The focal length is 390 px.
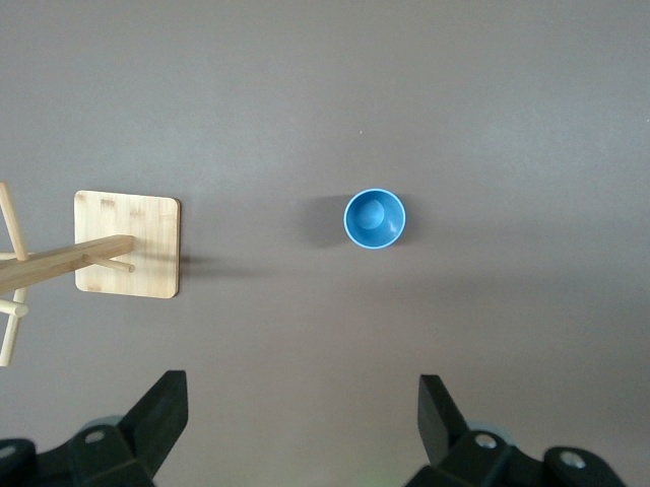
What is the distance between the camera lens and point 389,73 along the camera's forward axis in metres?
0.580

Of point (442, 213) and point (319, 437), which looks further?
point (319, 437)

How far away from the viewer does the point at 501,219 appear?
2.005 feet

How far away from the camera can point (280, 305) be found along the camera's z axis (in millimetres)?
633

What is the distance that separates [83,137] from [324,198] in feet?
1.243

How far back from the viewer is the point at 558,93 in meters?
0.583

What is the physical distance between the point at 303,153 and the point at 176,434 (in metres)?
0.505

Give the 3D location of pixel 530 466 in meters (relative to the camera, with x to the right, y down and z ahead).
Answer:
(0.053, 0.057, 0.102)

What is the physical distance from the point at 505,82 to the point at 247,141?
1.297ft

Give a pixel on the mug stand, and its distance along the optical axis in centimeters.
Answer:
(127, 244), 59.5 centimeters

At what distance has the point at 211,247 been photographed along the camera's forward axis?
0.620 m

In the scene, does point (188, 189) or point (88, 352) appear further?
point (88, 352)

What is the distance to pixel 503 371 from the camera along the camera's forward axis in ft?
2.124

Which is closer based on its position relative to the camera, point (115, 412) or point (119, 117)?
point (119, 117)

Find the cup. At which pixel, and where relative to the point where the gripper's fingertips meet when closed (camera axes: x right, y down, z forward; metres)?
(375, 218), offset (0.082, -0.107, 0.438)

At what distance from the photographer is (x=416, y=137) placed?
59.4cm

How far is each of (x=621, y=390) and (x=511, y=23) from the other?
0.613 meters

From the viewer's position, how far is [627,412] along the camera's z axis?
2.157ft

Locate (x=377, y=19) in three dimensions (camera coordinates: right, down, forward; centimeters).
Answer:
(7.2, -33.3, 56.9)
